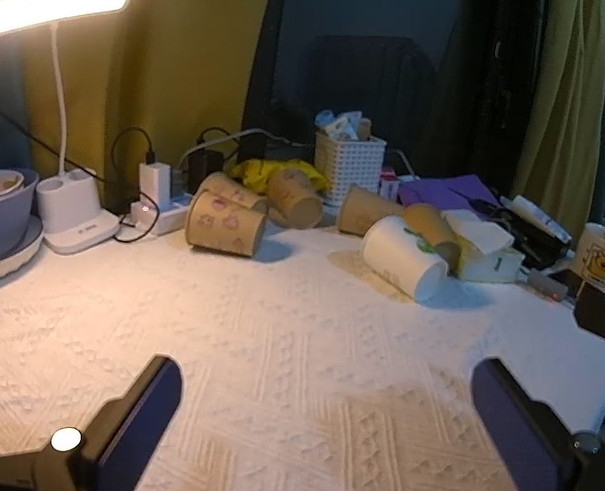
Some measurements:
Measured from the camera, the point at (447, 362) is thirty-one centimetres away.
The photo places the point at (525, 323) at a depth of thirty-seven centimetres.
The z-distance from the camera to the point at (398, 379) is twenty-nine centimetres.
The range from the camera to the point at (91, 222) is forty-six centimetres.
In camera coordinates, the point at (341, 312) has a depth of thirty-seven centimetres.
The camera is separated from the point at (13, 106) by thirty-six centimetres.
